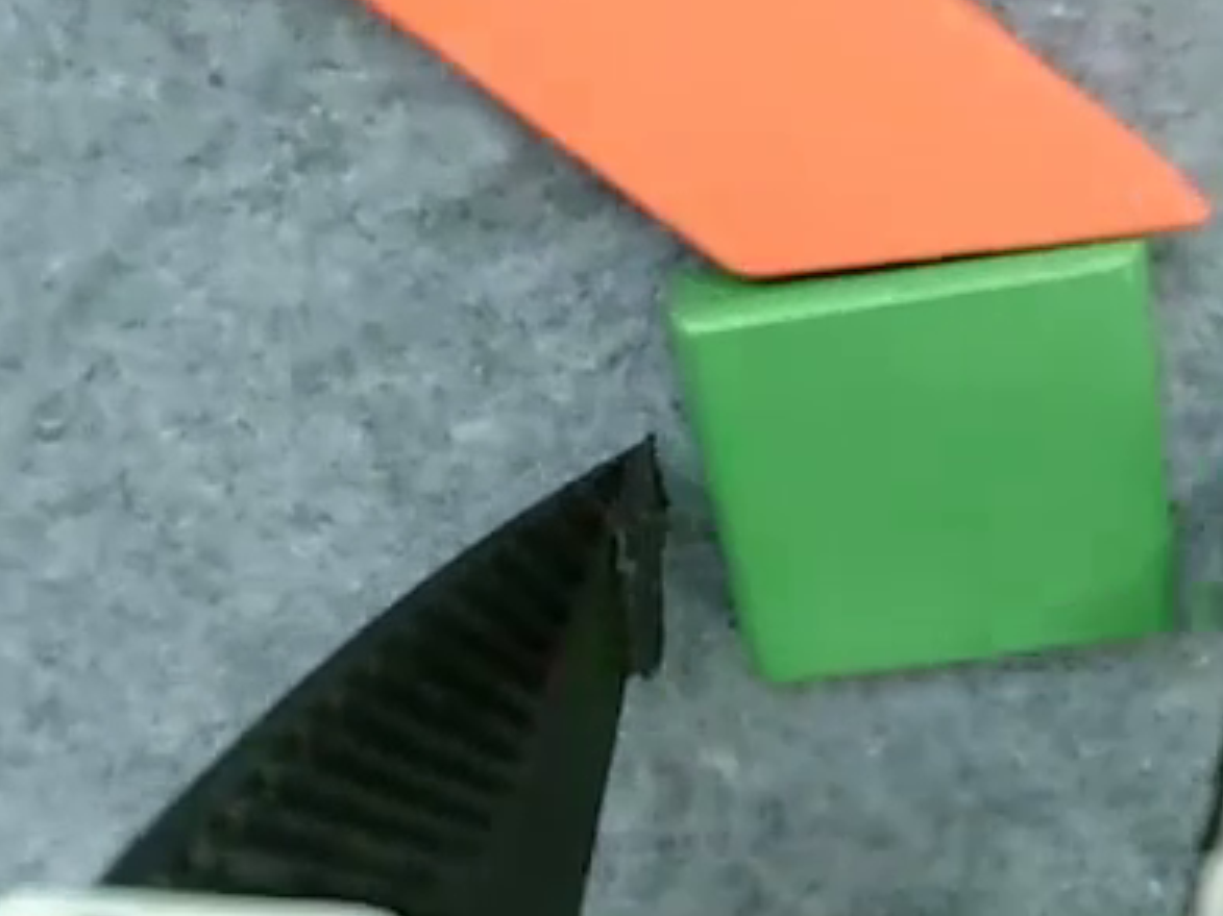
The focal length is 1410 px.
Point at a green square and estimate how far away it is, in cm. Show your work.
Location: (927, 458)
Opposite edges: (704, 477), (1162, 443)
Size in the image = sqrt((1162 - 704)^2 + (477 - 443)^2) = 459 px
Physical size ≈ 3.4 cm
Depth = focal length * physical size / size in the image = 1410 * 3.4 / 459 = 10.4 cm
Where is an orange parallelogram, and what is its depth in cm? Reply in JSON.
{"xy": [683, 14], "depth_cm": 9.5}
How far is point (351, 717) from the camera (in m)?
0.093
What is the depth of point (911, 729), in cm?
12.9
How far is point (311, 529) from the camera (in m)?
0.122
